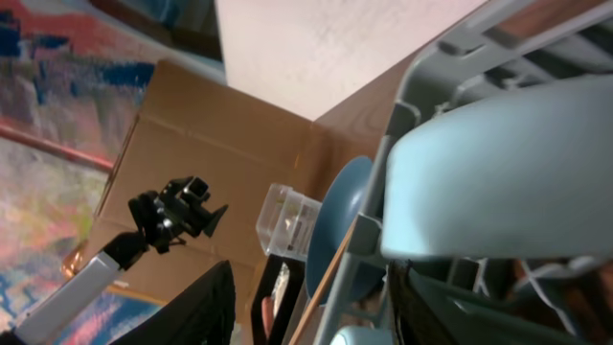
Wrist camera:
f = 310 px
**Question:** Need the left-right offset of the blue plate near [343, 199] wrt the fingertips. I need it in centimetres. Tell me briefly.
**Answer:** Should be 6.0 cm right.

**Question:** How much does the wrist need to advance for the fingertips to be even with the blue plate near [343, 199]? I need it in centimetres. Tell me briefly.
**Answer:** It's 35.4 cm.

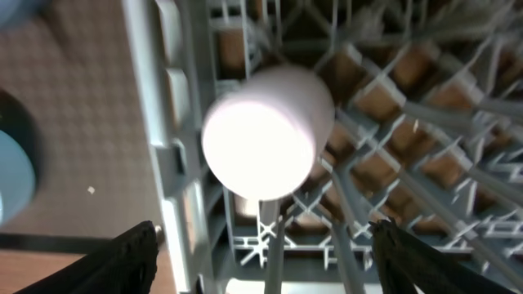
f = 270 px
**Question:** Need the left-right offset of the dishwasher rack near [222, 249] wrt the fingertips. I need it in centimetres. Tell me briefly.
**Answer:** Should be 3.5 cm left.

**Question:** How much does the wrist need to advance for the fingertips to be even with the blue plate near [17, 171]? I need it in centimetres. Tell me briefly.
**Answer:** It's 14.1 cm.

